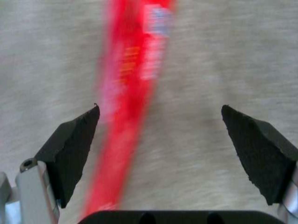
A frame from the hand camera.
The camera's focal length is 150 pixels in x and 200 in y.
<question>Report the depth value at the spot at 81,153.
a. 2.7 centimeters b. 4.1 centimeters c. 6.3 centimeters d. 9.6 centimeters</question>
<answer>d. 9.6 centimeters</answer>
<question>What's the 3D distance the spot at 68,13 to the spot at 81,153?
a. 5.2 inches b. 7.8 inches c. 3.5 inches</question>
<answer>b. 7.8 inches</answer>
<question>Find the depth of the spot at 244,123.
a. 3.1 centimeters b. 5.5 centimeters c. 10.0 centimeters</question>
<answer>c. 10.0 centimeters</answer>
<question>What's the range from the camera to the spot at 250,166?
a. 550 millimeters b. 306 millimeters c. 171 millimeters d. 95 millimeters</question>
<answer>d. 95 millimeters</answer>
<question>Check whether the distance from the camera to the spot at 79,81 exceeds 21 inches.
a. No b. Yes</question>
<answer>a. No</answer>
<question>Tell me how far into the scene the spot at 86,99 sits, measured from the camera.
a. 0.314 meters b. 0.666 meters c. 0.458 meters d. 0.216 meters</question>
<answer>d. 0.216 meters</answer>
